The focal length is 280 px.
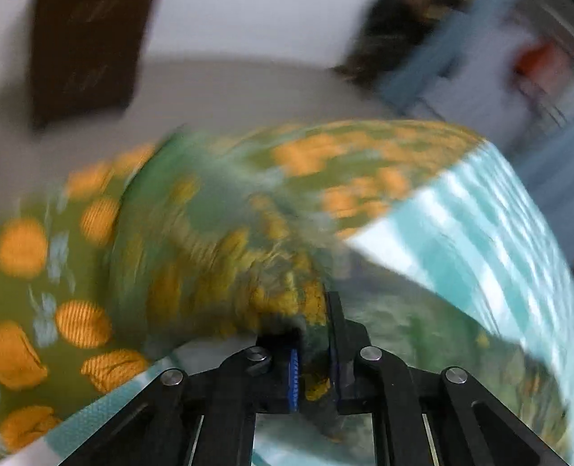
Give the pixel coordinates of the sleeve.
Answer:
(216, 253)

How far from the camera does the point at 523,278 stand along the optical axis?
1.641 ft

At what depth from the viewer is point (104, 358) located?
0.123m

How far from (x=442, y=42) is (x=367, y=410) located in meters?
2.494

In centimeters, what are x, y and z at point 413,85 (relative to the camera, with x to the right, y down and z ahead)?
(107.4, -128.9, 197.9)

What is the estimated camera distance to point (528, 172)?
155.5 centimetres

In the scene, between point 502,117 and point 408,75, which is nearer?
point 408,75

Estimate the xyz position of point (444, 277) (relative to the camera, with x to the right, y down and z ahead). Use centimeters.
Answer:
(21.1, 6.1, 32.8)

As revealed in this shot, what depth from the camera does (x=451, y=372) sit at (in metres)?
0.063

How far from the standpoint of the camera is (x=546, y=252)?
0.830 metres

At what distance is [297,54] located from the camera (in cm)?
175.5

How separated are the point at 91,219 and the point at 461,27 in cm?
253.2

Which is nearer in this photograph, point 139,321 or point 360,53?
point 139,321

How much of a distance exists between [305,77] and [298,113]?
0.655 m

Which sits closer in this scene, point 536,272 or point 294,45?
point 536,272

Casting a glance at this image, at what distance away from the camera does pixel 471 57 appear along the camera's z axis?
2.384 m

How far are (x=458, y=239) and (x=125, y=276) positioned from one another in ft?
1.530

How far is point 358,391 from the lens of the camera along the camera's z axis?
6.5 cm
